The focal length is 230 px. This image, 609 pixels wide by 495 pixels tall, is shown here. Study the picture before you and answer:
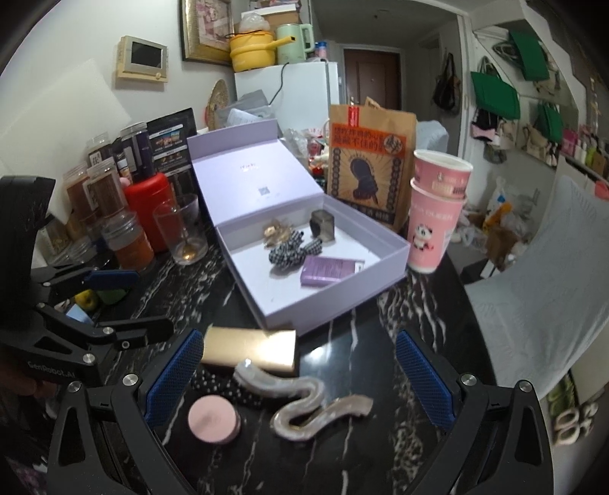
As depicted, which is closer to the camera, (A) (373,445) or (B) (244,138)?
(A) (373,445)

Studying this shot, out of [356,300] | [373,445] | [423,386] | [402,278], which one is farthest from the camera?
[402,278]

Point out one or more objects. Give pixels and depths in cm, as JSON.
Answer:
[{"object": "wavy pearly hair clip", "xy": [305, 407], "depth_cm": 16.6}]

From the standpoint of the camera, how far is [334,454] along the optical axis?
157 mm

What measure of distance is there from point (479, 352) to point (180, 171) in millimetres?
642

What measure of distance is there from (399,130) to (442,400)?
36.6 centimetres

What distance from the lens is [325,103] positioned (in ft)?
3.07

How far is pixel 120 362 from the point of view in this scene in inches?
9.14

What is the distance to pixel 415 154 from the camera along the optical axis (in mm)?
258

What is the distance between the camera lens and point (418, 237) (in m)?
0.31

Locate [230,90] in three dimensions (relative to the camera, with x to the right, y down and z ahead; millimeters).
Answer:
(-388, -947, 1018)

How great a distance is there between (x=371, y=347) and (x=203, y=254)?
32.2cm

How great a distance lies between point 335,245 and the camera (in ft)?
1.32

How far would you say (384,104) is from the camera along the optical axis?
3017mm

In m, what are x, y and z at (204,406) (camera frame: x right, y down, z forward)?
(-0.092, 0.141, 0.180)

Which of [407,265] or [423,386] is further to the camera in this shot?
[407,265]

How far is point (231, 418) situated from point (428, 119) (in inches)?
123.74

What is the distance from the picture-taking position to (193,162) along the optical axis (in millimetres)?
459
